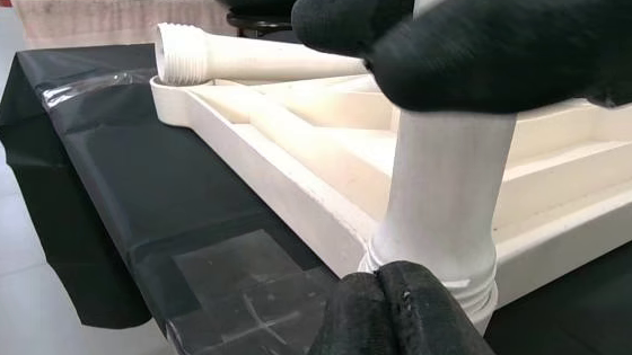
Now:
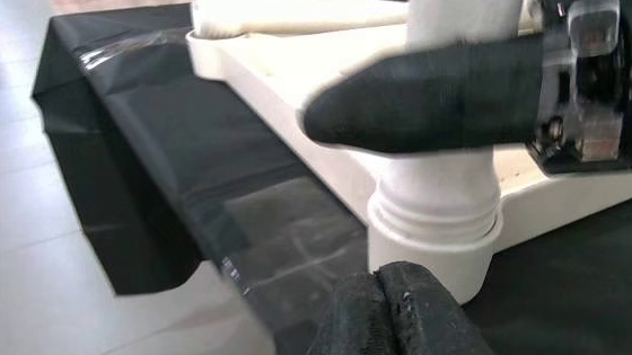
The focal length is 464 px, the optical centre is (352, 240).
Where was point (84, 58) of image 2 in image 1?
[46, 94]
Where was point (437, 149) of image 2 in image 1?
moved
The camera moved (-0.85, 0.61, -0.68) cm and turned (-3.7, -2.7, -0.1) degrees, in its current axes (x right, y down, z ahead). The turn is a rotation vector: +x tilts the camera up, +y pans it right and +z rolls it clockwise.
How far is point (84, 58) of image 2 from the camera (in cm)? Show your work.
In image 1: (46, 94)
Lens distortion: small
Without the rotation = (46, 94) rotated by (3.7, 2.7, 0.1) degrees = (70, 65)
Disparity in x = 70 - 84 = -14 px
Pixels from centre = 70 - 352 = -282 px
Depth = (focal length · move right - pixels from centre · move ahead) / disparity = (464 · (-0.85) - (-282) · (-0.68)) / (-14) = (-394.4 - 191.76) / (-14) = -586.16 / (-14) = 41.9 cm
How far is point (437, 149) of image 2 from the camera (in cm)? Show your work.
In image 1: it moved, so can't triangulate
Estimated depth ≈ 13.6 cm
